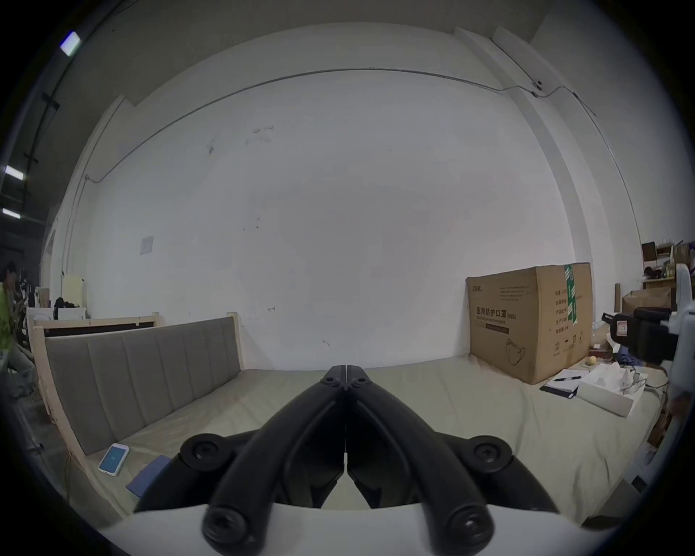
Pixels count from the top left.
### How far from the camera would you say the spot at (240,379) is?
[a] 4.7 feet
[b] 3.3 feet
b

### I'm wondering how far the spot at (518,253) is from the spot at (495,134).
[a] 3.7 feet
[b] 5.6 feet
a

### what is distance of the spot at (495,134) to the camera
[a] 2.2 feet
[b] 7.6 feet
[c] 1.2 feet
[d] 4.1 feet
d

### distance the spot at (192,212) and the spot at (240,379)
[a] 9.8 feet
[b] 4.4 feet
b

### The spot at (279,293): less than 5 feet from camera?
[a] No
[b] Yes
b

